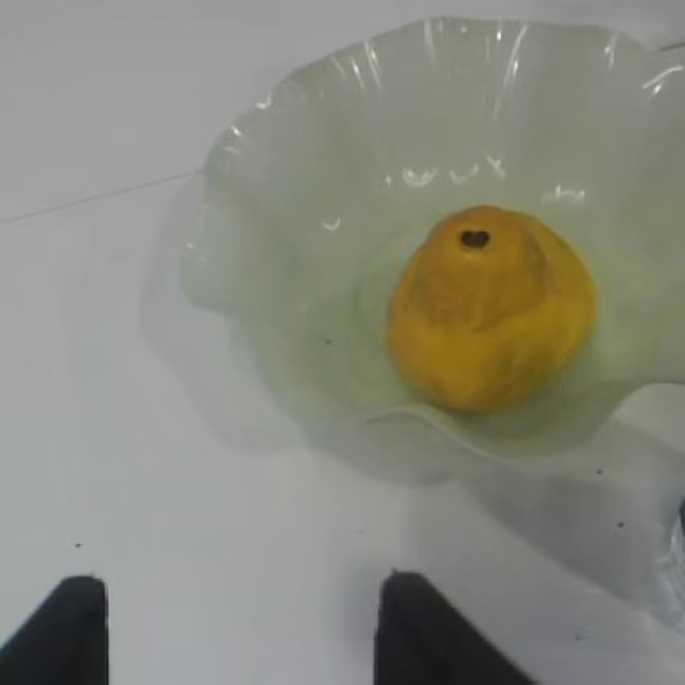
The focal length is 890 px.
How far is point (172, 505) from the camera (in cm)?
34.7
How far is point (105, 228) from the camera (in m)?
0.441
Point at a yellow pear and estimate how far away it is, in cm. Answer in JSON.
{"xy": [492, 308], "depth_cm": 29.4}
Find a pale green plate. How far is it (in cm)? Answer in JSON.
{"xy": [259, 181], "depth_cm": 37.8}
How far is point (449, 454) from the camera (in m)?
0.340
